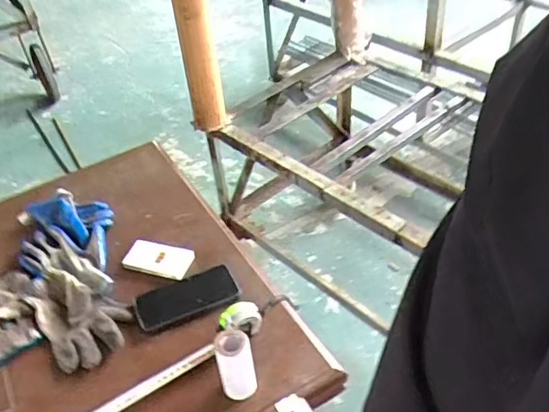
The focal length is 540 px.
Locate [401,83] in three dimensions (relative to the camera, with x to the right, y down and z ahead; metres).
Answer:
(0.525, -0.509, 2.265)

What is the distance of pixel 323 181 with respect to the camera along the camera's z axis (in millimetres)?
1343

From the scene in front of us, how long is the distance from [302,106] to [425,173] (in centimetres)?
80.6

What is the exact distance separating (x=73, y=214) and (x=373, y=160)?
75.1 cm

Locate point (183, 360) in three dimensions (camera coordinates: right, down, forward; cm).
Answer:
(-12.4, 21.1, 73.1)

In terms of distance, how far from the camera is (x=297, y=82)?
5.267 ft

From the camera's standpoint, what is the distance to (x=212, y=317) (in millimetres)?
791

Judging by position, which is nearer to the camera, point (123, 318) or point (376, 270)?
point (123, 318)

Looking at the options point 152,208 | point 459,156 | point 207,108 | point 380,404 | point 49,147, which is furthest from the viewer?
point 49,147

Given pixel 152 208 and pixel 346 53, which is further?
pixel 346 53

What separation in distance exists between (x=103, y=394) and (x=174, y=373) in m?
0.11

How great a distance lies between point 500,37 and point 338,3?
84.7 cm

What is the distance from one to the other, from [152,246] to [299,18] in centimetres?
189.0

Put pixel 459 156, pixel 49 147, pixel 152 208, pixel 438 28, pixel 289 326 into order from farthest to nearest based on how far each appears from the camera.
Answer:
pixel 49 147 > pixel 459 156 > pixel 438 28 > pixel 152 208 > pixel 289 326

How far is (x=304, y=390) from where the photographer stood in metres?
0.71

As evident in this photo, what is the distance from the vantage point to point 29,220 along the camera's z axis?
3.276 feet

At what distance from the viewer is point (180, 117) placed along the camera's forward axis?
2631 mm

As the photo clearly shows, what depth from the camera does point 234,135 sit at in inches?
58.03

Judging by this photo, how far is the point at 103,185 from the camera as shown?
1042 mm

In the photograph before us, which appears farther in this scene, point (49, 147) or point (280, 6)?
point (49, 147)

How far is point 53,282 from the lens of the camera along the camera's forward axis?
84.9 cm

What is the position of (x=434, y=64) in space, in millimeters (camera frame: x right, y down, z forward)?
(529, -472, 1821)

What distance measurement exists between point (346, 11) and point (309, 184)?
1.891ft
